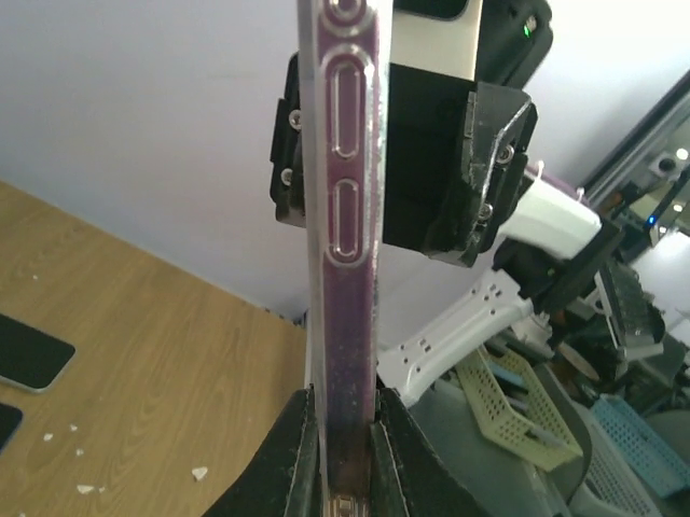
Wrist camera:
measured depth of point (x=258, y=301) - 82 centimeters
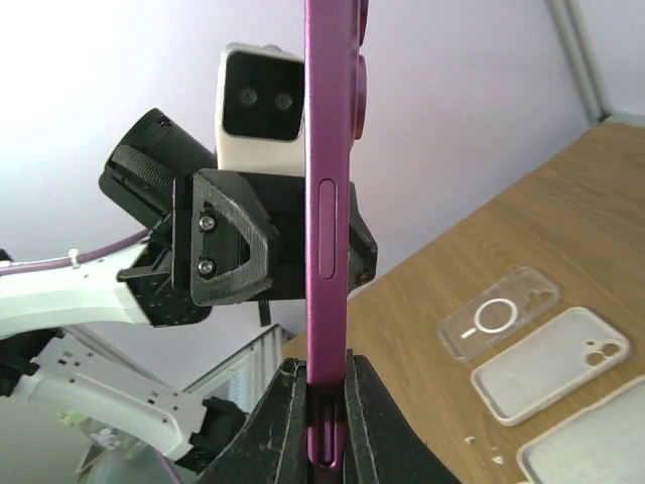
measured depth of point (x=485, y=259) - 60 centimeters
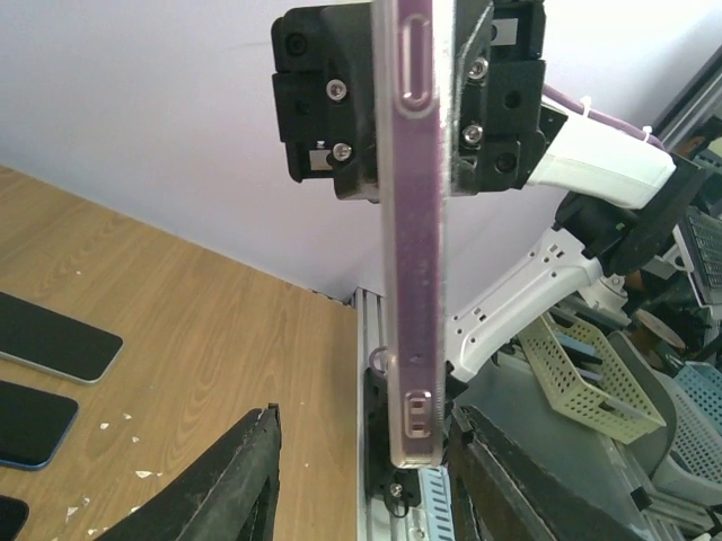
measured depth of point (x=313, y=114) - 18 centimeters
